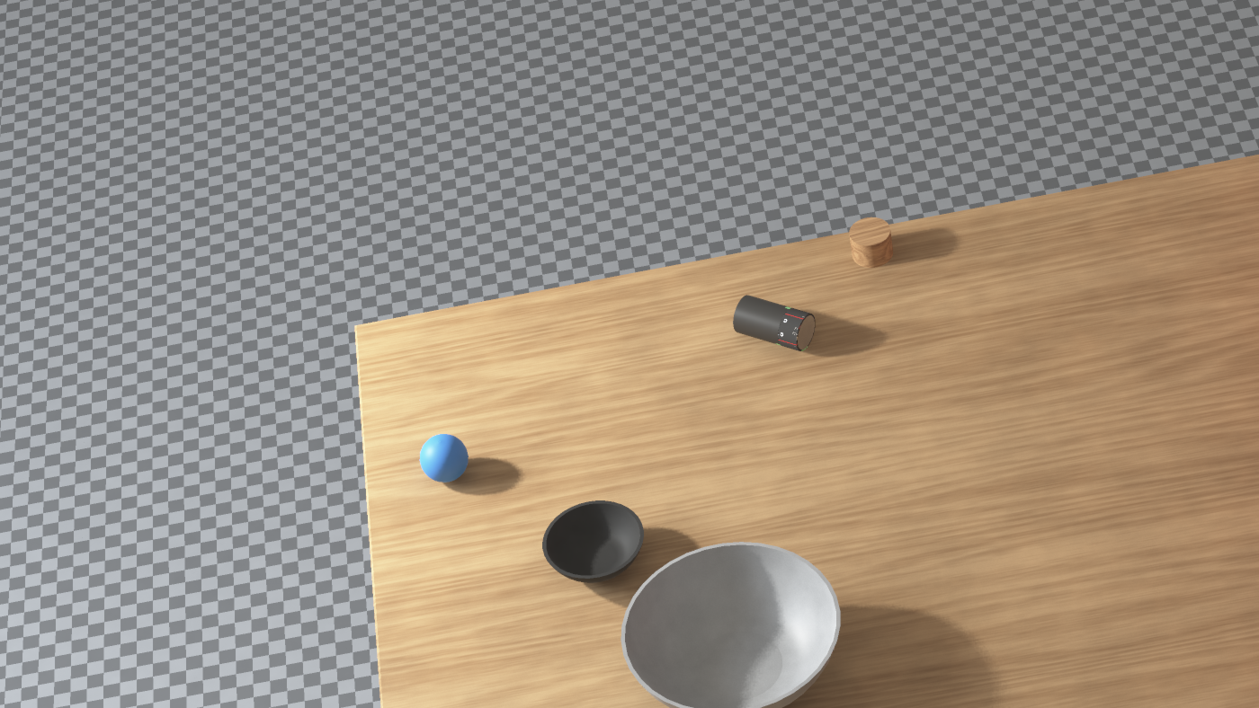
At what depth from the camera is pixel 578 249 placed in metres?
4.015

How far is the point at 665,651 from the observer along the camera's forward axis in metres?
2.426

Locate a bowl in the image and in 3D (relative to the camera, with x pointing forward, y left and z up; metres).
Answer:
[731,628], at (2.444, -0.079, -0.212)

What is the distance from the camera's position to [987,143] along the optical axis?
158.91 inches

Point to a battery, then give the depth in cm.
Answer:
[773, 323], 263.5 cm

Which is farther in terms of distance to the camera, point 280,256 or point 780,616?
point 280,256

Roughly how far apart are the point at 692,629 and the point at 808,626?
3.65 inches

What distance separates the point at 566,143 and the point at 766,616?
5.891ft

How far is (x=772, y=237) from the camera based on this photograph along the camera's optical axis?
3.975m

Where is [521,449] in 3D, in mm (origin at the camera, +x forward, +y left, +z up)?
(2619, 90, -79)

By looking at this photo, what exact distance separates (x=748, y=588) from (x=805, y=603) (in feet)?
0.164

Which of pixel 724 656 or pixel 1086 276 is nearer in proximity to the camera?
pixel 724 656

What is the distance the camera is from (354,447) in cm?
382.9

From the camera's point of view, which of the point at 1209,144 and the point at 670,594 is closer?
the point at 670,594

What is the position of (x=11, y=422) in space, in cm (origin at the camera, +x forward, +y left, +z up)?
(395.3, 77.1, -8.6)

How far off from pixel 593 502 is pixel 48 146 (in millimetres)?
1991

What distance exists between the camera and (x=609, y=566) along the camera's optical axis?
2508 millimetres

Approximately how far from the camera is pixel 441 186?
414.0 centimetres

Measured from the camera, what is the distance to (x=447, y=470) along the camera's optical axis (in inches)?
101.59
